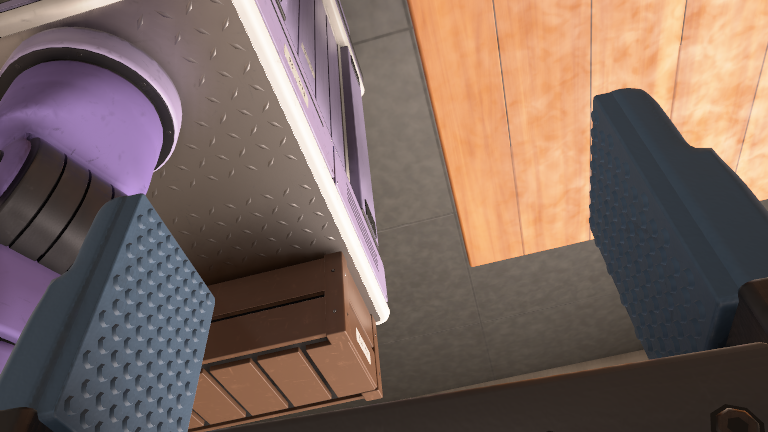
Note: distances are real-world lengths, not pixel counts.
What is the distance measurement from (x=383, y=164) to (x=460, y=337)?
1.217 metres

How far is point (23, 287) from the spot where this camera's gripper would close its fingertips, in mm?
431

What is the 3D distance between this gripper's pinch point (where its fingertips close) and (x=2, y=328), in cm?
40.5

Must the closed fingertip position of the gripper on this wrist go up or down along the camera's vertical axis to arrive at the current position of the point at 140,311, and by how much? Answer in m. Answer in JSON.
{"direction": "down", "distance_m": 0.020}

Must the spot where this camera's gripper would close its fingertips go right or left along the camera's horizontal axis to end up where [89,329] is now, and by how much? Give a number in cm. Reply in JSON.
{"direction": "left", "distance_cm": 4.9}

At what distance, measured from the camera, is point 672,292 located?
0.294 feet

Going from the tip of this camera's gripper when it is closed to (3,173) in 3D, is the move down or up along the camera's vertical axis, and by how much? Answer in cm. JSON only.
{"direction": "up", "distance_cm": 3.4}

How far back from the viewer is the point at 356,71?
1.513 metres

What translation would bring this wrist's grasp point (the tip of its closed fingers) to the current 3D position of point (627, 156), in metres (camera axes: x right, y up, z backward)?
(0.043, 0.009, 0.032)

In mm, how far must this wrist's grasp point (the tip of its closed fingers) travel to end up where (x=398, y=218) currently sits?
2103

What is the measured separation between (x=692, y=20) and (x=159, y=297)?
0.893m

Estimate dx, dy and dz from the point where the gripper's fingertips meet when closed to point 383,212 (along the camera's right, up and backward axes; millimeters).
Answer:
(-1, 12, -2071)

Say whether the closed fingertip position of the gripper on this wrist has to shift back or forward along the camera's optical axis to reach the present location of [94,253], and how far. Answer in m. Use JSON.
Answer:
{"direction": "back", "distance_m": 0.020}

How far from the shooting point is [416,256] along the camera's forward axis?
2404 mm

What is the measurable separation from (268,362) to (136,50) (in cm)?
45.9

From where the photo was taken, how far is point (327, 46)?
1.269 meters

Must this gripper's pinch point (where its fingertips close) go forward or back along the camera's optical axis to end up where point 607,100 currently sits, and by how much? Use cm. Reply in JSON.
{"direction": "back", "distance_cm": 2.1}

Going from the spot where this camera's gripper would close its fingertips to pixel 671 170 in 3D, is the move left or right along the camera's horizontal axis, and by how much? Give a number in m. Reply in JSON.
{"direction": "right", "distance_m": 0.047}

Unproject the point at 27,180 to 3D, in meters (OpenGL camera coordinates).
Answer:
(-0.293, 0.029, -0.475)

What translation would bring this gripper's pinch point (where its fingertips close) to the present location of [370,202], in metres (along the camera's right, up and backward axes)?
(-0.026, 0.026, -1.048)
